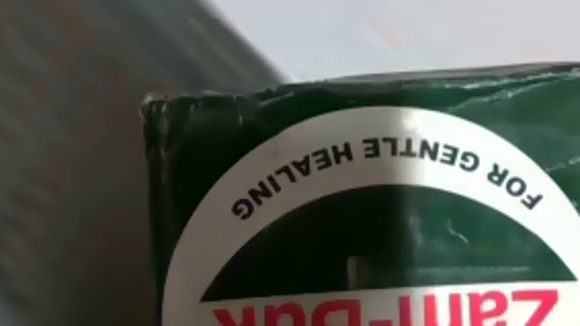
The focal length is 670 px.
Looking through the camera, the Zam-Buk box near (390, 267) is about 74mm away.
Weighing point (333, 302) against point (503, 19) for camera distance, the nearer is point (333, 302).
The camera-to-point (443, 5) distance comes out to 511mm.
